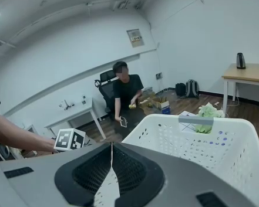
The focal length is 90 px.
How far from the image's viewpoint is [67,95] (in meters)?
1.994

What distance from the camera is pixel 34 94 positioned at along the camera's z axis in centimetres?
156.1

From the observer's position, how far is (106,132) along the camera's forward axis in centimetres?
196.7

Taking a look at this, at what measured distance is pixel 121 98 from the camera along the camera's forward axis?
1.306 m

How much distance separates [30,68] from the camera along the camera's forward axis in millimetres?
1346

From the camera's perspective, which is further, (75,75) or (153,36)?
(153,36)

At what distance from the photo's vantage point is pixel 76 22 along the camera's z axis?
61.48 inches

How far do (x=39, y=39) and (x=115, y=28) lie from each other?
2149 millimetres

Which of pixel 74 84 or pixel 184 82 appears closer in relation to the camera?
pixel 74 84

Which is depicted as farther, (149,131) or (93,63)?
(93,63)

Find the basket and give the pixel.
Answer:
[205,143]

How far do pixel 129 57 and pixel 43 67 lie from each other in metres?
2.394

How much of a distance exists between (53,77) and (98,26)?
188.8cm

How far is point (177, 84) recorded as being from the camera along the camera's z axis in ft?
7.980

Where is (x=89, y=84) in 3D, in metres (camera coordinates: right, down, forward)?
(-1.037, -0.503, 2.175)

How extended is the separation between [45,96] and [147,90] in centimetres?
296.2

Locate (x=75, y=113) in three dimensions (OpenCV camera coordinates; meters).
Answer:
(-0.917, 0.183, 1.341)

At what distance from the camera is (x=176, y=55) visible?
7.391ft
